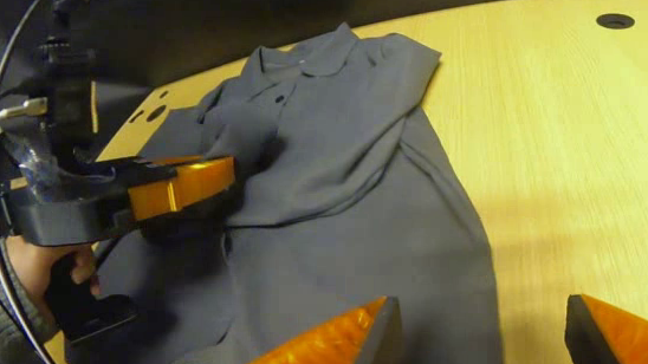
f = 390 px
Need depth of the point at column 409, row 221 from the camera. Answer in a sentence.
Relative to the camera, the point at column 409, row 221 sits at a depth of 28.3 cm.
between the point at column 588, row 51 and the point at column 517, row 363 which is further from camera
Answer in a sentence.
Seen from the camera, of the point at column 588, row 51 and the point at column 517, row 363 the further one is the point at column 588, row 51.
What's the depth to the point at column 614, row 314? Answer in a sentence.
Measured from the camera, the point at column 614, row 314 is 9.6 cm away.
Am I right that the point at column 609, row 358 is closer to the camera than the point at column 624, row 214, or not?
Yes.
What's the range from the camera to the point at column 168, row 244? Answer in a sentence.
The distance between the camera and the point at column 168, row 244 comes out to 40.8 cm.
